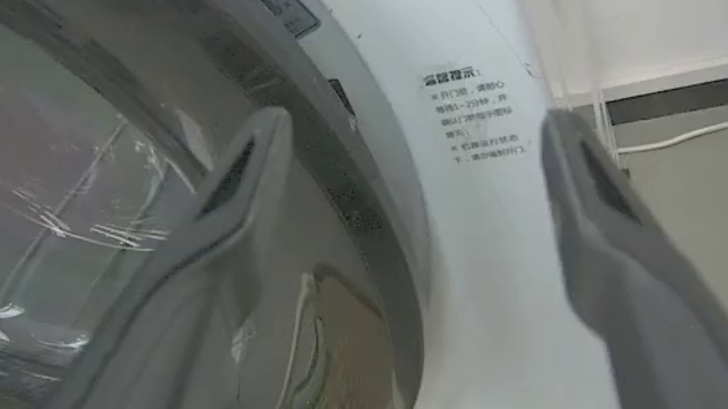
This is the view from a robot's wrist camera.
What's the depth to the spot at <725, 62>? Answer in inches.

Approximately 30.8 inches.

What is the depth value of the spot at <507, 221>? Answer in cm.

Approximately 29.2 centimetres.

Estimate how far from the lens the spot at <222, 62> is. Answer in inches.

Approximately 7.9 inches.

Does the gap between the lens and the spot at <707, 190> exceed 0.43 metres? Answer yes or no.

Yes.

